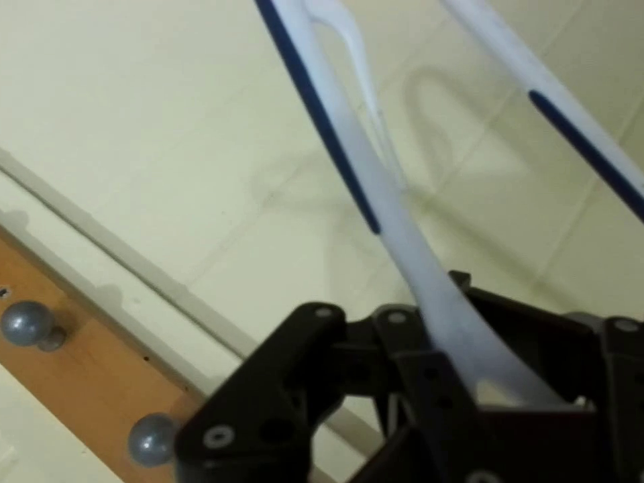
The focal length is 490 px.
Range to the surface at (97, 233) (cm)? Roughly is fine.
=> It's 32 cm away.
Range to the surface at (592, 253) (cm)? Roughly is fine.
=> It's 30 cm away.
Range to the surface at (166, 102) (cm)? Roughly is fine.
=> It's 38 cm away.
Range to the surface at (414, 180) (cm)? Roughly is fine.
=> It's 33 cm away.
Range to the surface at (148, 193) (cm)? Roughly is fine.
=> It's 34 cm away.
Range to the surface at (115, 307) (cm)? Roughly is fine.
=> It's 27 cm away.
